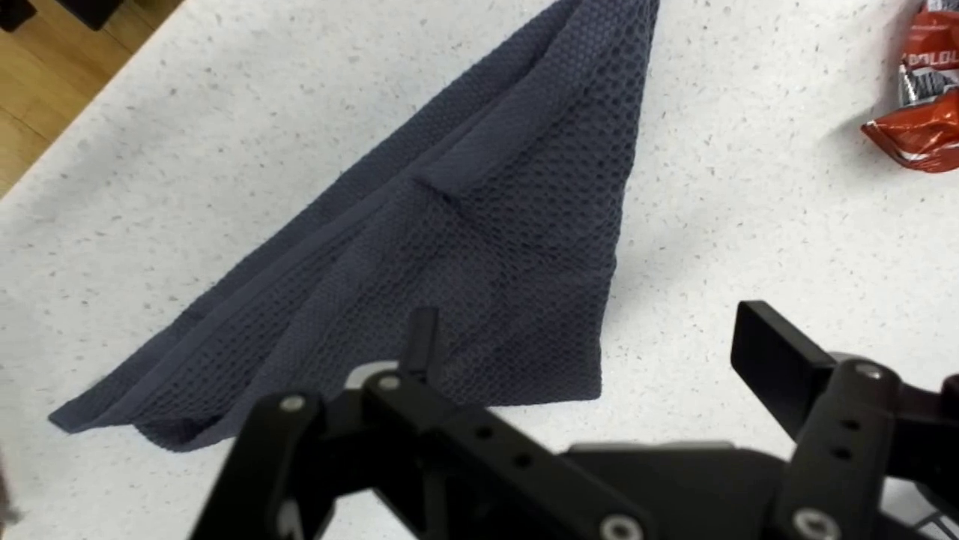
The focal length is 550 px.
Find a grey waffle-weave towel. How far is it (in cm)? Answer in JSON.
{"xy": [464, 226], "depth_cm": 24.4}
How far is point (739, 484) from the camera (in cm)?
8.4
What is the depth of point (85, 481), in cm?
29.6
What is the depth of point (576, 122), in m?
0.206
